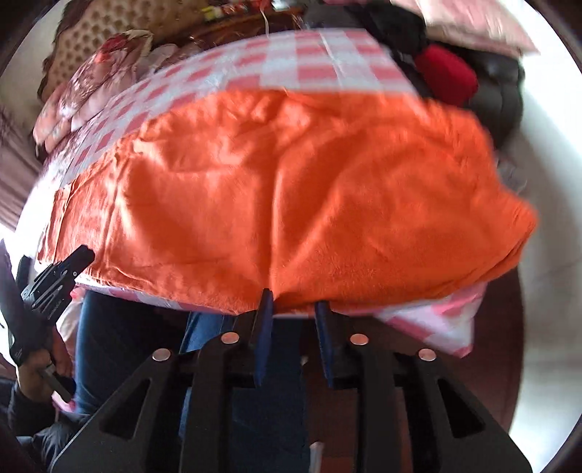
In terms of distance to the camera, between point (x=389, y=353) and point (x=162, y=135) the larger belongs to point (x=162, y=135).
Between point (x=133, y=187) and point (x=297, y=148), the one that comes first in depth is point (x=297, y=148).
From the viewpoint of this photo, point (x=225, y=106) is 20.0 centimetres away.
